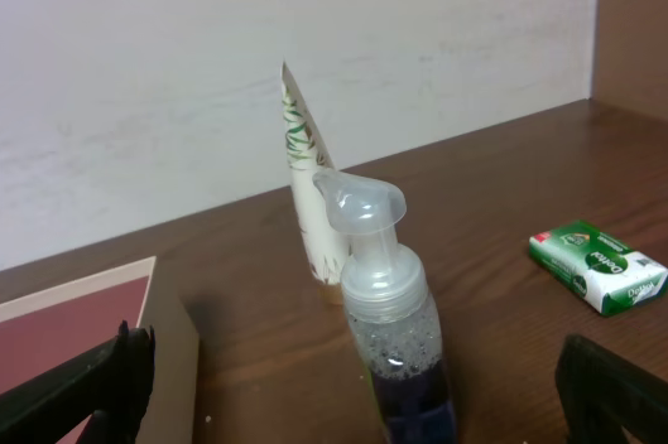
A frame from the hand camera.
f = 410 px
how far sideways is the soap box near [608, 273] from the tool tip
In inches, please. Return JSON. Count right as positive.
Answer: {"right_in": 7.3}
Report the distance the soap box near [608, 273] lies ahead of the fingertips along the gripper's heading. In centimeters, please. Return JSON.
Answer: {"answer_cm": 18.4}
